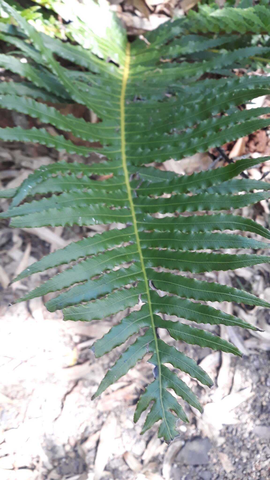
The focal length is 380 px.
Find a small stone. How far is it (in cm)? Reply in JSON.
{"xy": [195, 452], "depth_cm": 45.6}
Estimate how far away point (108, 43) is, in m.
0.481
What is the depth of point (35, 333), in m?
0.476
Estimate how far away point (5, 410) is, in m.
0.447
